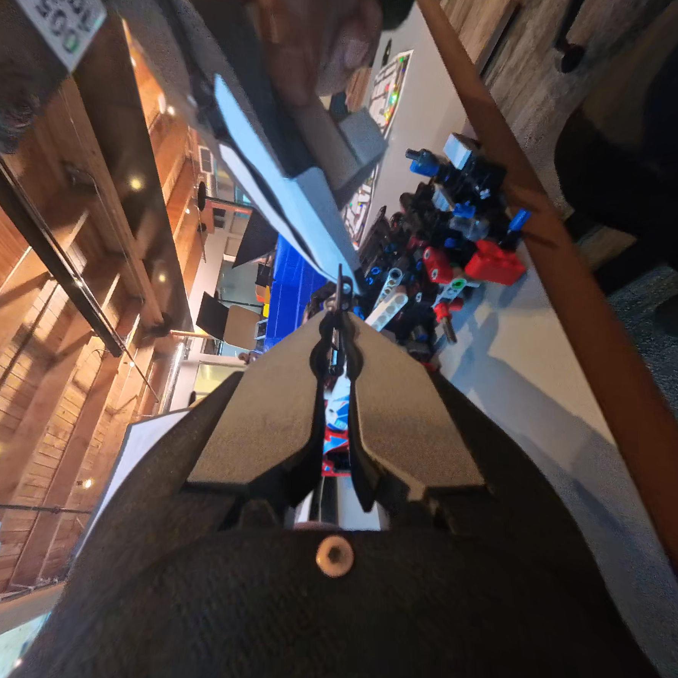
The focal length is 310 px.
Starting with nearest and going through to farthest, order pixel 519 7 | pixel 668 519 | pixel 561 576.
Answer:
pixel 561 576 → pixel 668 519 → pixel 519 7

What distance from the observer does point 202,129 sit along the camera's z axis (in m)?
0.155

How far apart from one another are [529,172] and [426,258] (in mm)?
75

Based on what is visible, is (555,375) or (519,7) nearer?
(555,375)

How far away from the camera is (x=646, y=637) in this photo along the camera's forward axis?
7.4 centimetres

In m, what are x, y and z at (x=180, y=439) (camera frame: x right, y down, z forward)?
(-0.038, 0.024, 0.074)

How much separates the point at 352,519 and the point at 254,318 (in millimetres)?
2170

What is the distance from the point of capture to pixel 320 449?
7.8 cm

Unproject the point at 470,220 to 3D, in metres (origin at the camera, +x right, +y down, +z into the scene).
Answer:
(0.055, -0.050, 0.129)

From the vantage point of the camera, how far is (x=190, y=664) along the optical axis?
3.9 centimetres

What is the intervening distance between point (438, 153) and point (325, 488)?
0.373 metres

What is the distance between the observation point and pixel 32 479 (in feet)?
13.184

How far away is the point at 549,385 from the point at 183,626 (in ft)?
0.396

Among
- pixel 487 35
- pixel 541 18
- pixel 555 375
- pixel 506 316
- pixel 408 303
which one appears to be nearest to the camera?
pixel 555 375

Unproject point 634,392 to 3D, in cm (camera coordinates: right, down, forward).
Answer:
(9.4, 1.7, 9.7)

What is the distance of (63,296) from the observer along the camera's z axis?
4.209 metres

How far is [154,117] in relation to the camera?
491.8 cm

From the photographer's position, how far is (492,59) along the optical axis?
127.9 cm

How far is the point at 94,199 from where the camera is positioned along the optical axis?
4.214 m

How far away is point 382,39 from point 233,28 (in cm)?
46.1

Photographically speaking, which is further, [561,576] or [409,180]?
[409,180]
